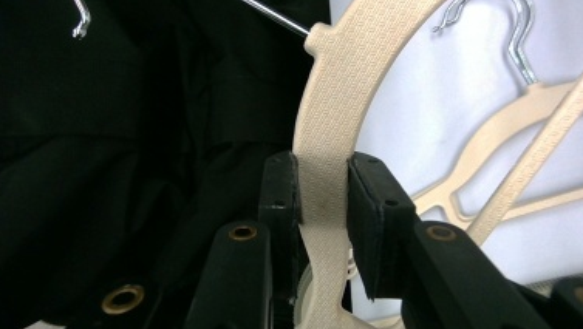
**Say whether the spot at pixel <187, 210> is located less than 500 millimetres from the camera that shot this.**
yes

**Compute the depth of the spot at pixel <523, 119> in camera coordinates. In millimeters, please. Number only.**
214

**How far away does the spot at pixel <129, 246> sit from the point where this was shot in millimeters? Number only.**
300

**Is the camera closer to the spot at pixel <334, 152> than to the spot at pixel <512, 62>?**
yes

